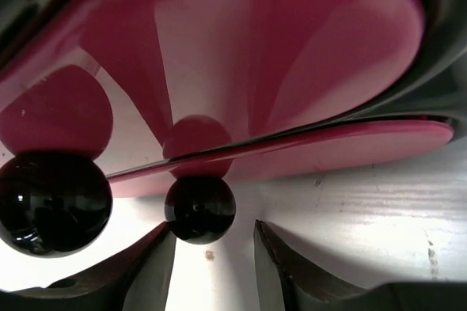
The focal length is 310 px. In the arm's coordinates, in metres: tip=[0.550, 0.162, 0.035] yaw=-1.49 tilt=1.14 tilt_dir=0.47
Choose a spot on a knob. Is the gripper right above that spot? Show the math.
Knob: pixel (49, 199)
Where the gripper would land: (215, 229)
Gap right in the image ≈ 0.014 m (measured in the arm's xy plane; from this camera angle, the point appears left of the landing spot)
Gap up in the image ≈ 0.007 m
Image right, in the arm's axes = (cos(yaw), sin(yaw)) = (cos(-1.49), sin(-1.49)) = (0.081, -0.997)
Image up, in the arm's axes = (-sin(yaw), cos(yaw)) = (0.997, 0.081)
Move = gap right × image right + gap up × image up = 0.014 × (0.081, -0.997) + 0.007 × (0.997, 0.081) = (0.008, -0.013) m
Target = tip + move = (0.550, 0.162) + (0.008, -0.013) = (0.558, 0.149) m
Distance to move = √(0.008² + (-0.013)²) = 0.015 m
Lined up (within 0.02 m)? 0.015 < 0.02, so yes
